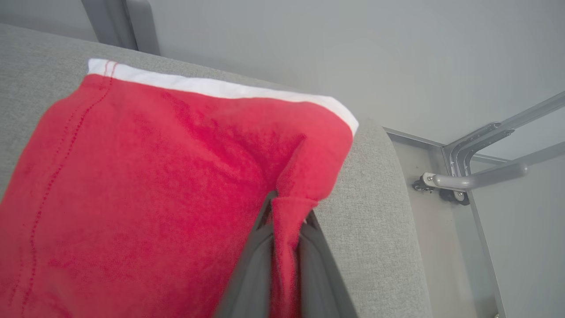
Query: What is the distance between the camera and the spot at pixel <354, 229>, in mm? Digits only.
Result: 201
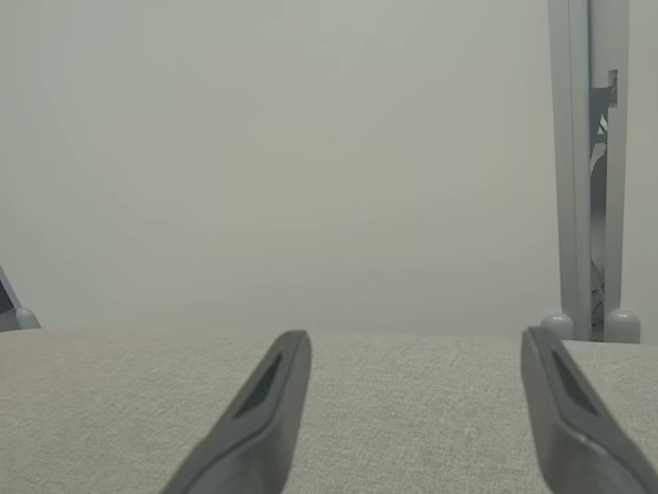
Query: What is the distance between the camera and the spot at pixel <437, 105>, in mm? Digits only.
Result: 564
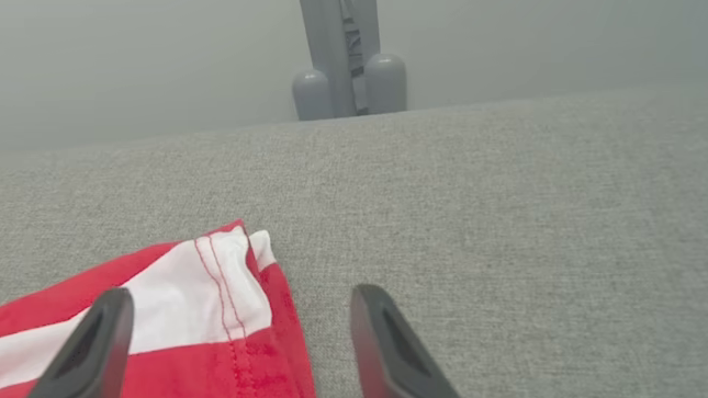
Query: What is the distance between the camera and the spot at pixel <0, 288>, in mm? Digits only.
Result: 210
